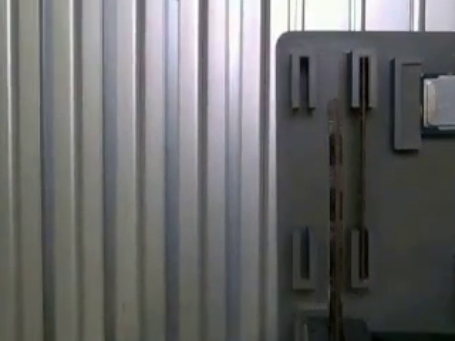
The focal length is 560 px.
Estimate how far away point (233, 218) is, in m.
0.364
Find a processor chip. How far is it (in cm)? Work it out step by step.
Position in the image: (450, 94)
Edge pixels: (450, 76), (450, 132)
Apparent size = 132 - 76 = 56 px
Physical size: about 3.5 cm
Depth = focal length * physical size / apparent size = 560 * 3.5 / 56 = 35.0 cm
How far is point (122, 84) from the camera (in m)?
0.357
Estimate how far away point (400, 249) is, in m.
0.360
